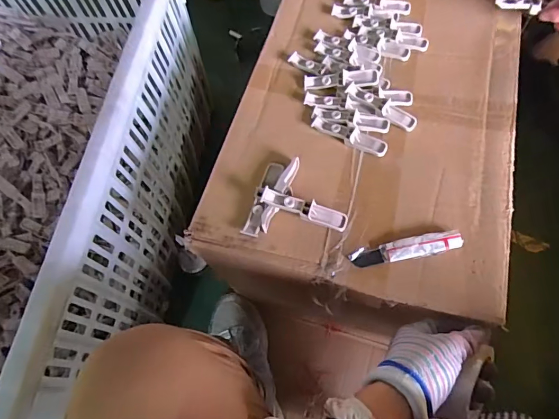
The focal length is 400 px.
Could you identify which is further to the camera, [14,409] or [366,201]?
[366,201]

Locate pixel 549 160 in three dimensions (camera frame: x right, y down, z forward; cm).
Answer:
(60.5, -11.0, 85.6)

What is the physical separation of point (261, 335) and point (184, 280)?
0.626 feet

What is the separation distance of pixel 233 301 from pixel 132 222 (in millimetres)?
237

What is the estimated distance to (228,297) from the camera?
2.368 ft

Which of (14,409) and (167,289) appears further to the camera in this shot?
(167,289)

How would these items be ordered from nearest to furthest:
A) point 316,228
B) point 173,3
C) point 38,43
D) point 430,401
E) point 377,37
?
point 430,401, point 316,228, point 377,37, point 173,3, point 38,43

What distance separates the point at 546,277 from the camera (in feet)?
2.85

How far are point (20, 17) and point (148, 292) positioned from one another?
0.61 metres

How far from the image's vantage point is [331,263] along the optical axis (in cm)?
43.1

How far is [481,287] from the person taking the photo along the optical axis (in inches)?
15.61

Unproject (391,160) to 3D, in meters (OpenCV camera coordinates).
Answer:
(0.139, -0.061, 0.483)

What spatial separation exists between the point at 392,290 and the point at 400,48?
0.35m

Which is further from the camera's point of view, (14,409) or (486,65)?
(486,65)

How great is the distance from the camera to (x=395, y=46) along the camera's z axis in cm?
55.3

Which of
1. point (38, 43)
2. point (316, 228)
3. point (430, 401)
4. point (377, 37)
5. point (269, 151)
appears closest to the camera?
point (430, 401)

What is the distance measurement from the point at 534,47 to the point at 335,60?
1.867 ft

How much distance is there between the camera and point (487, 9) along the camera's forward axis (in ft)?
1.82

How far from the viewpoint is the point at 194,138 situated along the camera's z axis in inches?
31.07

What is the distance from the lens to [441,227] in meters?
0.43

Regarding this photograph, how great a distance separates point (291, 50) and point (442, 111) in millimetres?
229

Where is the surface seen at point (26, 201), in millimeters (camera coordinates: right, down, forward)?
(-454, -15, 748)

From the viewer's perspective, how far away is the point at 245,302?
721mm
